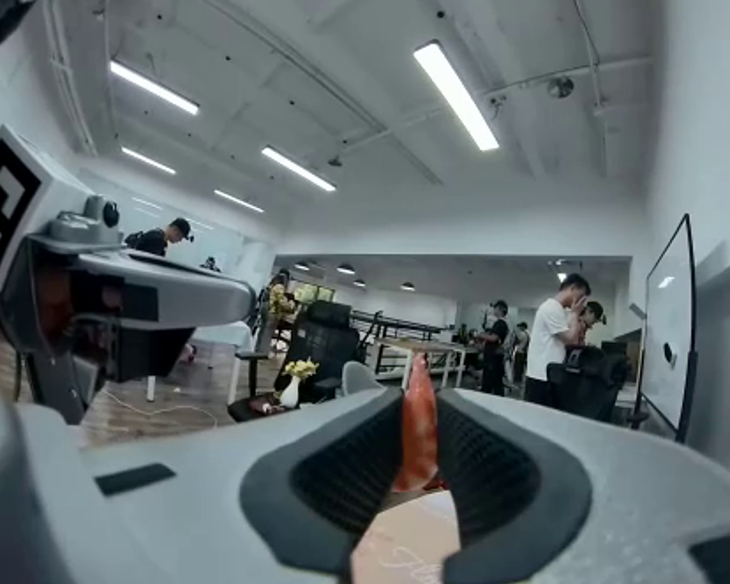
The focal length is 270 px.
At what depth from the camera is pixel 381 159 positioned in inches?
159.27

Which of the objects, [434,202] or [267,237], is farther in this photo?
[267,237]

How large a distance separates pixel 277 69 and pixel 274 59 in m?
0.168

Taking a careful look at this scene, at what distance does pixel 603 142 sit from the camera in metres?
1.629

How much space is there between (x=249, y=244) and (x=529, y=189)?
618.3 cm

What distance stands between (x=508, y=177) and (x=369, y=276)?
3.912m

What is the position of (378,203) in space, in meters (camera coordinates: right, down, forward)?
(0.230, -1.738, 5.052)

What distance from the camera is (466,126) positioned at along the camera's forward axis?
188.1cm

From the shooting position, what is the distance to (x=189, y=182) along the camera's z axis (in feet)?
18.514

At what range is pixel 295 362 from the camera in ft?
6.026

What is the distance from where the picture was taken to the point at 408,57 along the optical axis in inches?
75.50

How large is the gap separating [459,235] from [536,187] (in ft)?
4.184

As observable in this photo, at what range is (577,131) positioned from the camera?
183.0cm

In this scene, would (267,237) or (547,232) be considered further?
(267,237)

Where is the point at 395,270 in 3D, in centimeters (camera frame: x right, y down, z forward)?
(70.1, -48.4, 605.9)

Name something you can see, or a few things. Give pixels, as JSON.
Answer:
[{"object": "shrimp", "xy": [418, 422]}]

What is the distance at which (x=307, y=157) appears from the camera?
186.72 inches

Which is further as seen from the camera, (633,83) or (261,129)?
(261,129)
